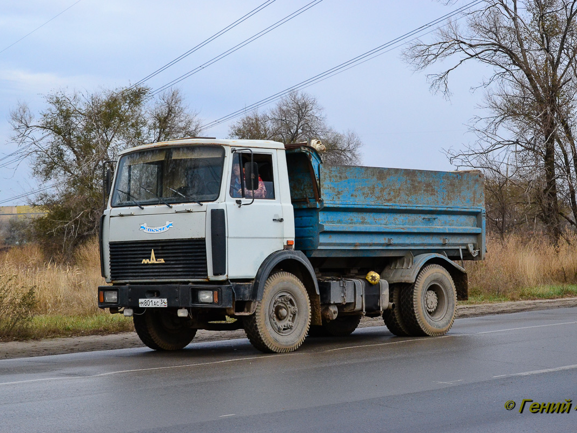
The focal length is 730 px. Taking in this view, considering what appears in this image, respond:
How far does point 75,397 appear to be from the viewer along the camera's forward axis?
22.6ft

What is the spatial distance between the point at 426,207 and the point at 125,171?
4.86 m

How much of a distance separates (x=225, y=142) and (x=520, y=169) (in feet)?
76.4

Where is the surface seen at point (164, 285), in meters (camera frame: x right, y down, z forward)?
(-1.61, 0.89, 9.47)

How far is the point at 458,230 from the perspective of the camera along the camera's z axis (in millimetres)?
12654

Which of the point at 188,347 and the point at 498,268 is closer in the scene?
the point at 188,347

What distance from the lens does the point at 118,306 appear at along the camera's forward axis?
988 cm

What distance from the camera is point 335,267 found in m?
11.5

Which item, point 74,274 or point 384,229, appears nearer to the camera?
point 384,229

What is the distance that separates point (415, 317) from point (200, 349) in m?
3.51

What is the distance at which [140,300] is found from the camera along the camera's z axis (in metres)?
9.66

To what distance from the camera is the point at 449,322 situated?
493 inches

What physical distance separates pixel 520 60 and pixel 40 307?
75.0 feet

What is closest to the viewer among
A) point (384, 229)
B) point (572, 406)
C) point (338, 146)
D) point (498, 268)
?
point (572, 406)

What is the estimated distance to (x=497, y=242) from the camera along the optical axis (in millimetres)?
24845

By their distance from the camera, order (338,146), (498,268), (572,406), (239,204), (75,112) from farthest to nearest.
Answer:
(338,146) > (75,112) > (498,268) > (239,204) > (572,406)

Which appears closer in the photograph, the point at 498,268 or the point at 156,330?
the point at 156,330

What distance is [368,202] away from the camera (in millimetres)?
11038

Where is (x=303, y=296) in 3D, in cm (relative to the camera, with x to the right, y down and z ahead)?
(21, 111, 1022)

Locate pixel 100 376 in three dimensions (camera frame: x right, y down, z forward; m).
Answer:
(-2.10, 1.79, 8.18)

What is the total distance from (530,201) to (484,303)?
13.2 meters

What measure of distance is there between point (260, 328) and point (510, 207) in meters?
26.0

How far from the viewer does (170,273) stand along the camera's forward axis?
376 inches
